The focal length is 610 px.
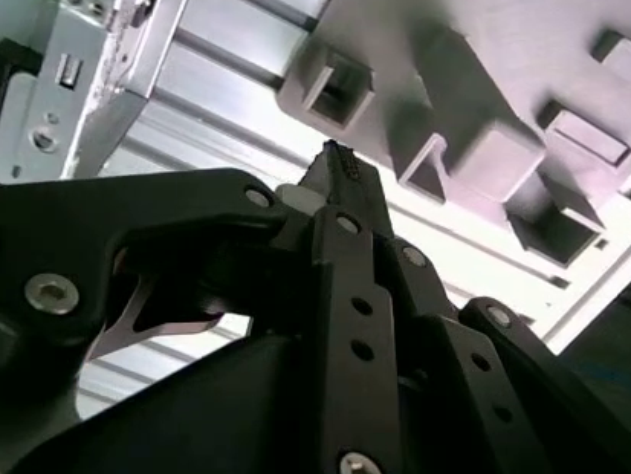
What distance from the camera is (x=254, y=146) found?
38.1cm

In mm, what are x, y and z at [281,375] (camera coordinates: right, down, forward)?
(-5, 19, 86)

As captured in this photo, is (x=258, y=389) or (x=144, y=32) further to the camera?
(x=144, y=32)

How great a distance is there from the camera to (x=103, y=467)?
2.41 inches

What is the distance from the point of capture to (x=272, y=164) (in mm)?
387

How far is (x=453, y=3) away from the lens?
0.326 m

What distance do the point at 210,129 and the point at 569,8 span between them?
216 millimetres

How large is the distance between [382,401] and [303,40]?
0.296 meters

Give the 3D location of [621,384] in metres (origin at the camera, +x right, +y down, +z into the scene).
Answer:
(0.801, 0.386, 1.611)

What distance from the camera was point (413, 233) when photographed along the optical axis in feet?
1.362

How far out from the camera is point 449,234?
16.36 inches

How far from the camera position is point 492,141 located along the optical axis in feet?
0.724

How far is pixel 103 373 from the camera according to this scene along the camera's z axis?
0.493m

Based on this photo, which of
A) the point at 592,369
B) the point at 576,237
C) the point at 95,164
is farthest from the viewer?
the point at 592,369

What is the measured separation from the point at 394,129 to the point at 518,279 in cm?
15.2

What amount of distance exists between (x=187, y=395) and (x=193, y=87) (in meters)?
0.311

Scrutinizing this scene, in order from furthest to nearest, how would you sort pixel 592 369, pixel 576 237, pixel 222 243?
pixel 592 369 → pixel 576 237 → pixel 222 243

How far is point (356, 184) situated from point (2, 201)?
3.40 inches

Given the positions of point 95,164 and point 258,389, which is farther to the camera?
point 95,164

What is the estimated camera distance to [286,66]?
35.2cm

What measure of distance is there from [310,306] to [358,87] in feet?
0.832

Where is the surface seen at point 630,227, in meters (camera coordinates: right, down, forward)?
(0.212, -0.007, 0.411)

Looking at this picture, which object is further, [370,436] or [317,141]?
[317,141]
